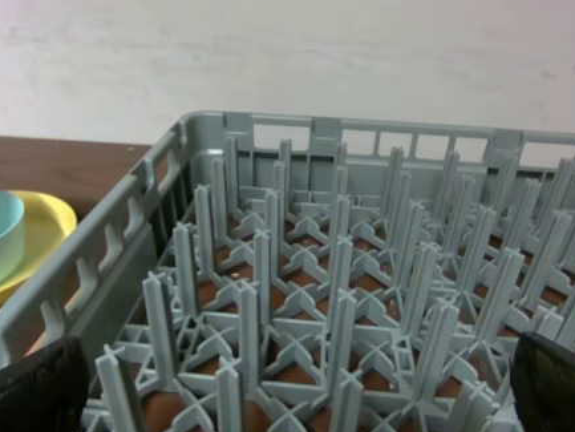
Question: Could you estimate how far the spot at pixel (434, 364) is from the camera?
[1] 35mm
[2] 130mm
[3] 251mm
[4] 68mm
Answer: [3]

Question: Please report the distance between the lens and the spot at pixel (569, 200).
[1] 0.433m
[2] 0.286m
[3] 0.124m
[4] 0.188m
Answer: [1]

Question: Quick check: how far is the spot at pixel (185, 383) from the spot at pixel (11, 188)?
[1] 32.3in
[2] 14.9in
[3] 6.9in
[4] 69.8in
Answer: [2]

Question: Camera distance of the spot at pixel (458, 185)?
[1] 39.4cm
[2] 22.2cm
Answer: [1]

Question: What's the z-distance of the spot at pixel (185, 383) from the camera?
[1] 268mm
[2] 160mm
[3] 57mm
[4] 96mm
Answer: [1]

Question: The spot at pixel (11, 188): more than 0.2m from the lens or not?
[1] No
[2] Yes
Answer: [2]

